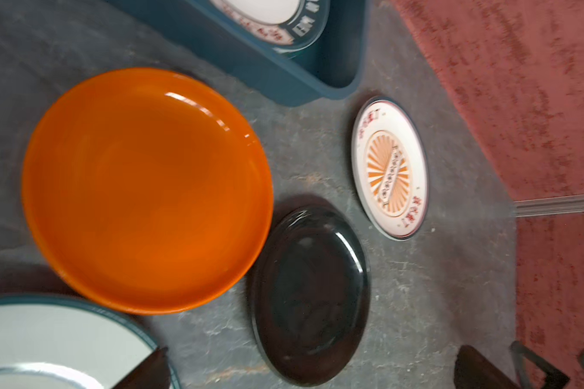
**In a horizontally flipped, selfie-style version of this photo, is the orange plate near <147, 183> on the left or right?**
right

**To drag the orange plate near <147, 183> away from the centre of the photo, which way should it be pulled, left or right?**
left

